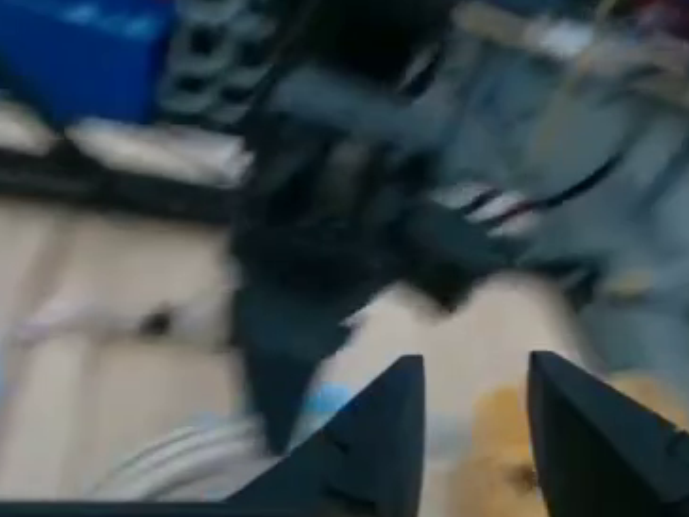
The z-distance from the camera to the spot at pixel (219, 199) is 0.70 meters.
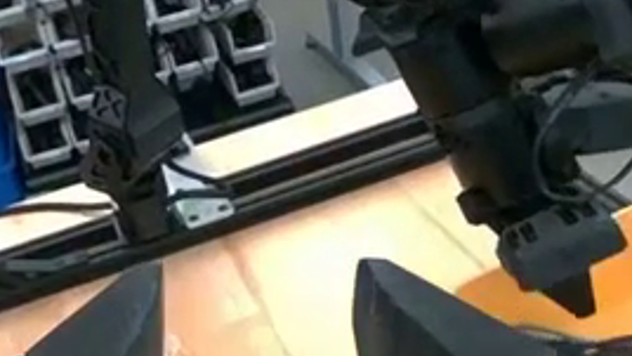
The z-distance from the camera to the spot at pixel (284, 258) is 0.71 meters.
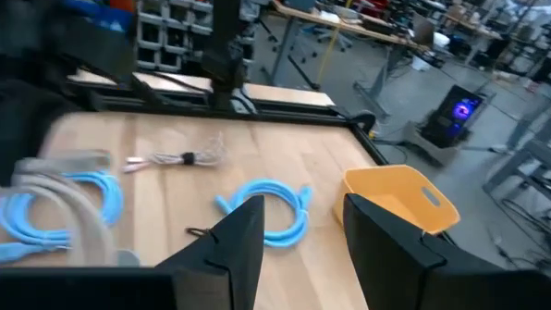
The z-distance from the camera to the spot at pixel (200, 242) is 0.07 meters.
